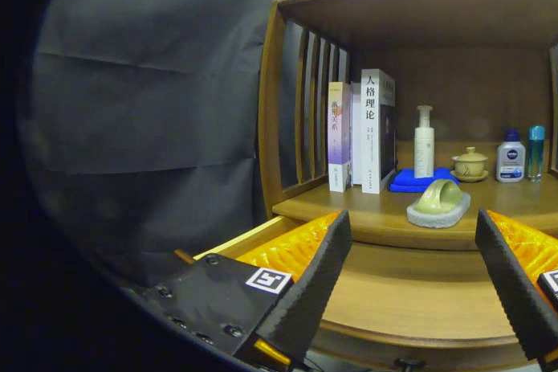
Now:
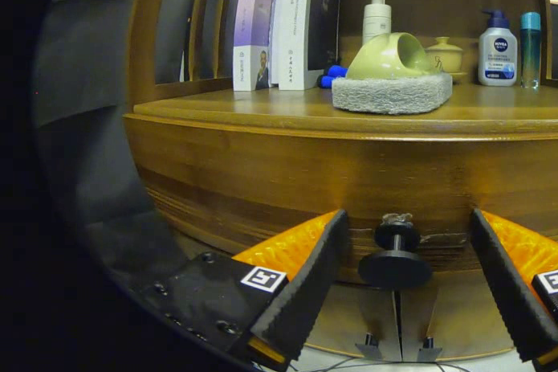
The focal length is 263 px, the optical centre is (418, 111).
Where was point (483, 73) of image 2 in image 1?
[499, 174]
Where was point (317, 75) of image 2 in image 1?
[387, 182]
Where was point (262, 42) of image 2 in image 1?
[347, 159]
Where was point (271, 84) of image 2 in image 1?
[353, 184]
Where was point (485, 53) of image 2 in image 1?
[500, 161]
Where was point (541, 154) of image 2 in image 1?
hidden
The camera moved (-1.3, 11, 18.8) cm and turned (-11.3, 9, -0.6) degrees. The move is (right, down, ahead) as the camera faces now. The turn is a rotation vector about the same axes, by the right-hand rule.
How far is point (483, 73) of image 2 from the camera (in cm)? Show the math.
Same point in image 1: (499, 174)
Lens distortion: too large to triangulate
Estimated depth ≈ 39.2 cm
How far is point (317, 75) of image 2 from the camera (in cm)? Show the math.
Same point in image 1: (387, 182)
Lens distortion: too large to triangulate
Estimated depth ≈ 33.4 cm
